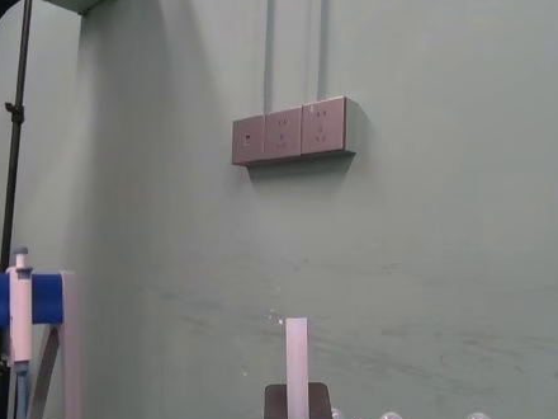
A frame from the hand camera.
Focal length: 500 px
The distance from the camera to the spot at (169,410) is 110 centimetres.
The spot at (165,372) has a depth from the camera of 112 centimetres.
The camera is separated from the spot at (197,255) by 109 centimetres.
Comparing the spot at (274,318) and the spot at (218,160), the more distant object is the spot at (218,160).
